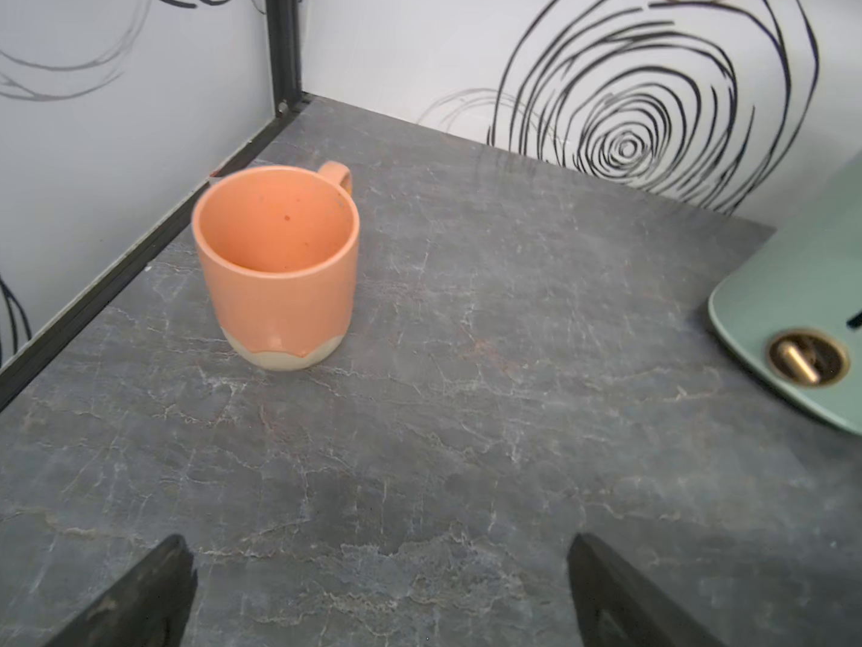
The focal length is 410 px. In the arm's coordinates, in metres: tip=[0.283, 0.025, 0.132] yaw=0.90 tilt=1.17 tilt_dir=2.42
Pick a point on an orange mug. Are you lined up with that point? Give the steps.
Orange mug: at (275, 217)
Going straight down, the gripper lands at: (345, 614)
Gap right in the image ≈ -0.060 m
Gap up in the image ≈ 0.194 m
Image right, in the arm's axes = (cos(yaw), sin(yaw)) = (cos(0.90), sin(0.90)) = (0.622, 0.783)
Image up, in the arm's axes = (-sin(yaw), cos(yaw)) = (-0.783, 0.622)
Move = gap right · image right + gap up · image up = -0.060 · (0.622, 0.783) + 0.194 · (-0.783, 0.622) = (-0.189, 0.074) m
New position = tip + move = (0.283, 0.025) + (-0.189, 0.074) = (0.094, 0.099) m
Length of the move = √((-0.189)² + 0.074²) = 0.203 m
Lined up (within 0.02 m)? 0.203 ≥ 0.02, so no
